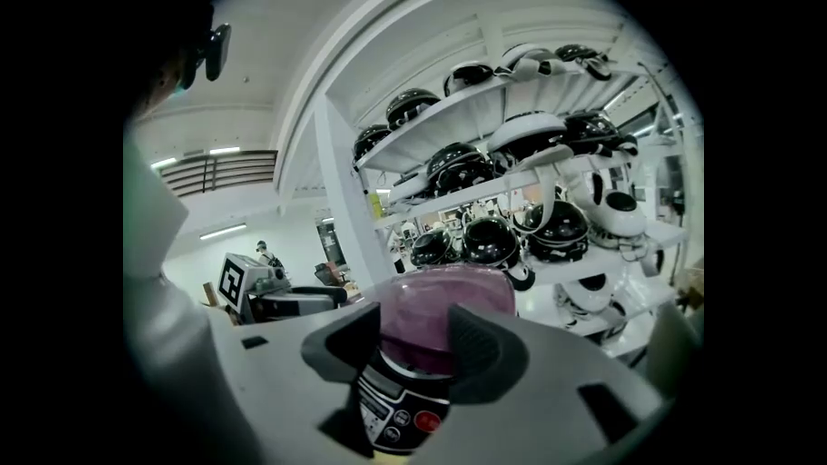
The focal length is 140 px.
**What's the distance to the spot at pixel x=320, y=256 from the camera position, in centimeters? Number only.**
360.6

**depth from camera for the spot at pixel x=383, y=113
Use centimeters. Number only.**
144.1

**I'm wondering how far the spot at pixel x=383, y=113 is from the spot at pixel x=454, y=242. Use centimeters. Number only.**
184.0

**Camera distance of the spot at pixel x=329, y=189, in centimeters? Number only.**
85.4

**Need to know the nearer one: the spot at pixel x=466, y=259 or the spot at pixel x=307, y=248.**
spot at pixel x=466, y=259

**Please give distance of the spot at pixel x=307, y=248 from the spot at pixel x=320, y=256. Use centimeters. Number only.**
44.4

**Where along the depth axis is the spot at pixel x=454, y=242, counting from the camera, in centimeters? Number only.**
100.3

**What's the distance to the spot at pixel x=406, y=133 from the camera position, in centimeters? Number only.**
59.6

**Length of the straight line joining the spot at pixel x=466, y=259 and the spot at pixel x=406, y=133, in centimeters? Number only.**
73.6

